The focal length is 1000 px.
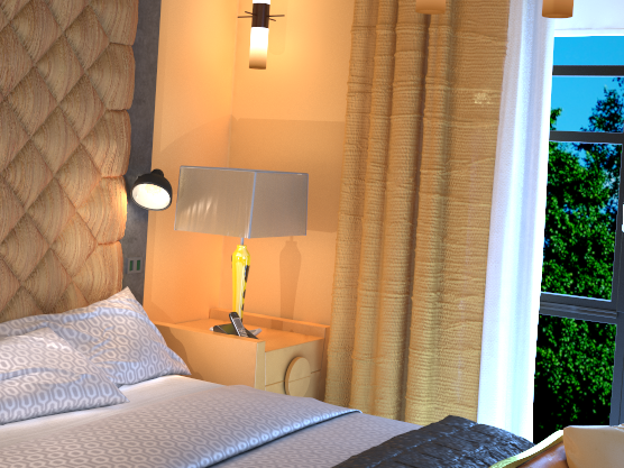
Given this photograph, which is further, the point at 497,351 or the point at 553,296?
the point at 553,296

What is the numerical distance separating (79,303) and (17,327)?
396mm

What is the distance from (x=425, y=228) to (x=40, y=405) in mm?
1890

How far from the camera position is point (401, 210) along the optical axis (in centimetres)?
450

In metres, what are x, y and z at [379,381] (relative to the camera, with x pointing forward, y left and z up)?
(4.57, -0.30, -0.66)

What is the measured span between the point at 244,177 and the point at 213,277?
100 cm

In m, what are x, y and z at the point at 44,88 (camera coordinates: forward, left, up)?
(3.90, 1.07, 0.58)

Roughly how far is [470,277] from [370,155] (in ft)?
2.32

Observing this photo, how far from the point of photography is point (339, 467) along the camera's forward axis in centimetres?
290

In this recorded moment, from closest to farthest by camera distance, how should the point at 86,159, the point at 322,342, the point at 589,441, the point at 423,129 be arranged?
the point at 589,441
the point at 86,159
the point at 423,129
the point at 322,342

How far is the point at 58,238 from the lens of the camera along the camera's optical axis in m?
4.09

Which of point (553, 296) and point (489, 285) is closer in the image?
point (489, 285)

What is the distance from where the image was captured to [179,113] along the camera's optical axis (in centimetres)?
482

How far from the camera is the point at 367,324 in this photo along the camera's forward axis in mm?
4608

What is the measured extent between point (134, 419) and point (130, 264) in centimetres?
140

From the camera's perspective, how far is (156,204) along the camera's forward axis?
4.50m

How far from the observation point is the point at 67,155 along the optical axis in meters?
4.06

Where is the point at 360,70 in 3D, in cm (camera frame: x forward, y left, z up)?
(462, -23, 76)

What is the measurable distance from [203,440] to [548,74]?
224 centimetres

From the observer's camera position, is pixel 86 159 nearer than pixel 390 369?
Yes

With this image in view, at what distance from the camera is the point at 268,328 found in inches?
198

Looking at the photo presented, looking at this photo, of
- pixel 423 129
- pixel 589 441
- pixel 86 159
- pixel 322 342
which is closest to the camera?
pixel 589 441

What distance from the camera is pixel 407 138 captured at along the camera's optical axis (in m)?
4.48
